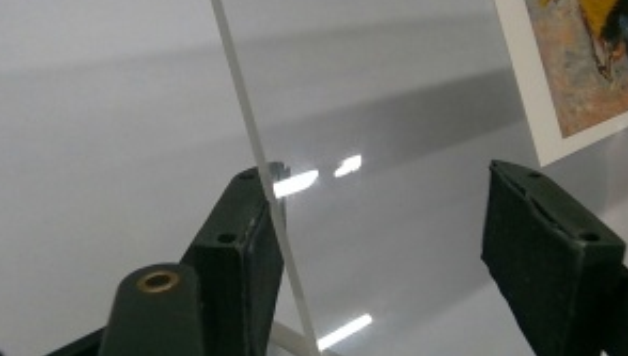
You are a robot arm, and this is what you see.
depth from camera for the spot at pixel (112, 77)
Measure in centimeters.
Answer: 19.9 cm.
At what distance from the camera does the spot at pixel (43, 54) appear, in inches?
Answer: 7.8 in.
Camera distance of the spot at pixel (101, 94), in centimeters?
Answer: 19.2 cm.
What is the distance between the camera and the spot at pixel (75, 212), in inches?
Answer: 6.2 in.
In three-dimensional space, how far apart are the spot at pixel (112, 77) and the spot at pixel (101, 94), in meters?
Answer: 0.011 m.
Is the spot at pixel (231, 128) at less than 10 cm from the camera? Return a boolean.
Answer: False
